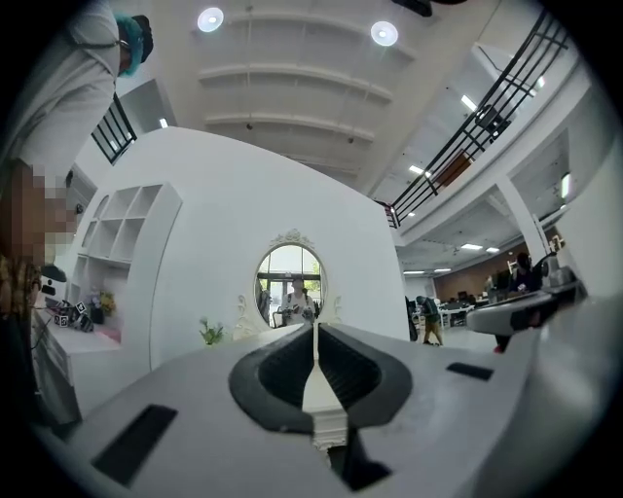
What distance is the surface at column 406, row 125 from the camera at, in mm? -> 2793
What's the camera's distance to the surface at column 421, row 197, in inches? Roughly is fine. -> 118
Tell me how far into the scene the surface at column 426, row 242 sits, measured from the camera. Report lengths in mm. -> 3176
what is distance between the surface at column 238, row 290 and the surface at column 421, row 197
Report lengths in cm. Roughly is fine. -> 409
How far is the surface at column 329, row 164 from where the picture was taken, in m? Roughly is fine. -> 4.88
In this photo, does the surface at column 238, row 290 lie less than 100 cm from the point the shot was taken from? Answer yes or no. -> Yes
